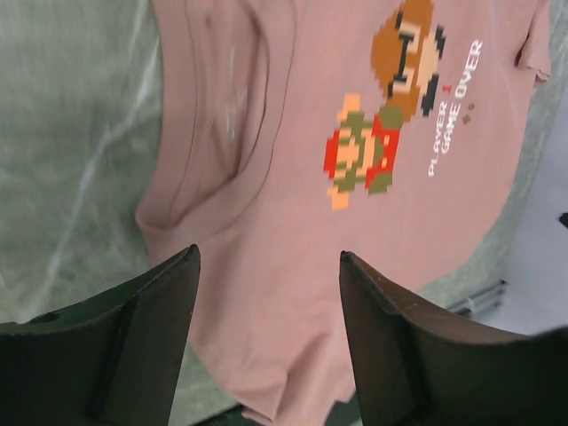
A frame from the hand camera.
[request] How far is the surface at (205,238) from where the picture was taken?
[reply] 23.1 cm.
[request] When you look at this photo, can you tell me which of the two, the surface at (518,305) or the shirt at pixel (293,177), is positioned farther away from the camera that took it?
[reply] The surface at (518,305).
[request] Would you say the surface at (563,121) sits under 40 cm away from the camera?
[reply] No.
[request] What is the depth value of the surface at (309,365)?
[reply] 35.2 cm.
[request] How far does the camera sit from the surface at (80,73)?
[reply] 16.1 cm.
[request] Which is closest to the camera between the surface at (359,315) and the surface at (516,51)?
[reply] The surface at (359,315).
